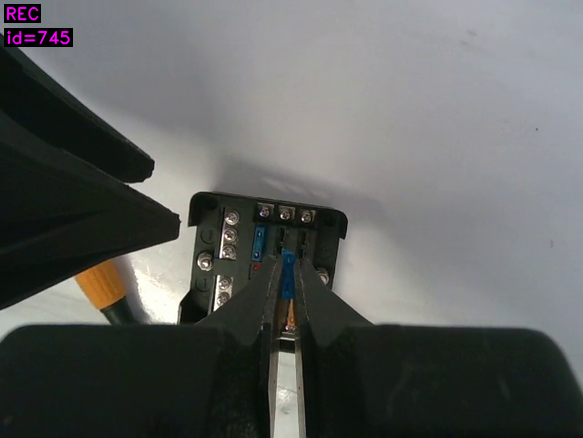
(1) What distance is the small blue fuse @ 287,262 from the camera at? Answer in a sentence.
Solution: I'd estimate 145 mm.
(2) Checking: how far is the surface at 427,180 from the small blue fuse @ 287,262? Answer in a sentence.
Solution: I get 129 mm.
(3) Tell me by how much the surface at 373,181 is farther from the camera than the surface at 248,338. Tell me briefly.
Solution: 160 mm.
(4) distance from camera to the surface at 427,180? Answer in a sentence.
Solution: It's roughly 229 mm from the lens.
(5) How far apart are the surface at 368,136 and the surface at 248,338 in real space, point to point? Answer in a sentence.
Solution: The distance is about 183 mm.
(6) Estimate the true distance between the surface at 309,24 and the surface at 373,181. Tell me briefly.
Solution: Approximately 105 mm.
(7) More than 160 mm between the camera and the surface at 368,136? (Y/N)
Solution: Y
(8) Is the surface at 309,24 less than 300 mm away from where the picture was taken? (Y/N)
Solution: Y
